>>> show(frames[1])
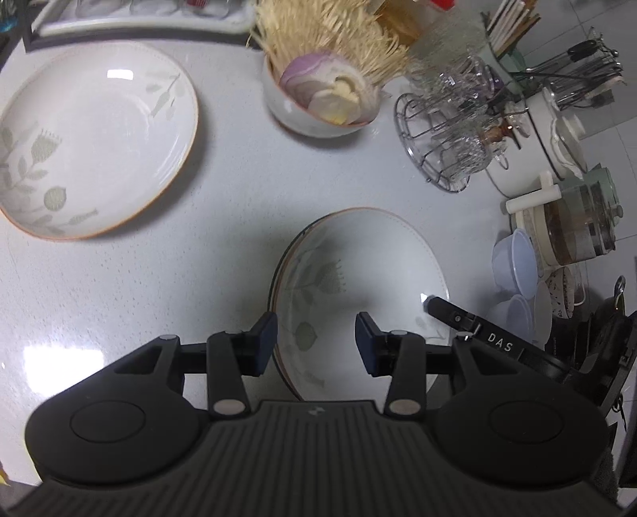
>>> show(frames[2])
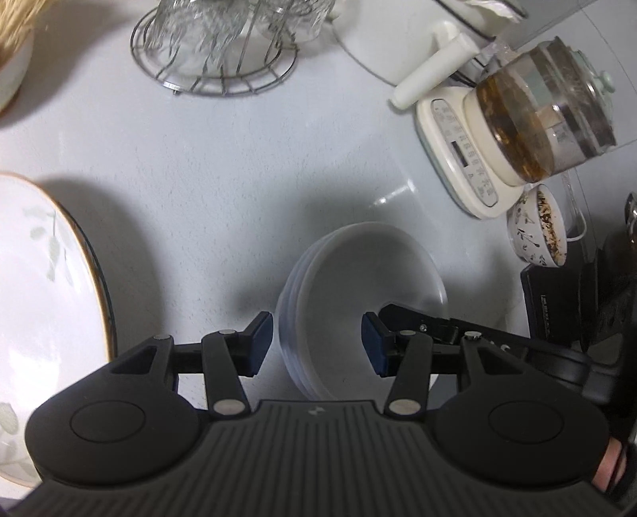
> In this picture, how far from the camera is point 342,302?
189 millimeters, roughly.
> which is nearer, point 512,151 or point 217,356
Point 217,356, I think.
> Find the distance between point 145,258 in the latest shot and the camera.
The camera is 172 millimeters from point 145,258 in the latest shot.
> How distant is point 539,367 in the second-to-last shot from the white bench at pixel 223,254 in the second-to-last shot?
It comes to 249 millimeters.
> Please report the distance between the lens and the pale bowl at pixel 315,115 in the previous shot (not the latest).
The depth is 216 millimeters.
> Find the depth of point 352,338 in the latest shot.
193 millimeters or so.
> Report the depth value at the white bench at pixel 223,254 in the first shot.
About 224 millimeters from the camera.
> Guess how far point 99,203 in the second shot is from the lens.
163 millimeters.
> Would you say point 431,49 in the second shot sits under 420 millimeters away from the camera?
yes
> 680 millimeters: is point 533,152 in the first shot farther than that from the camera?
no
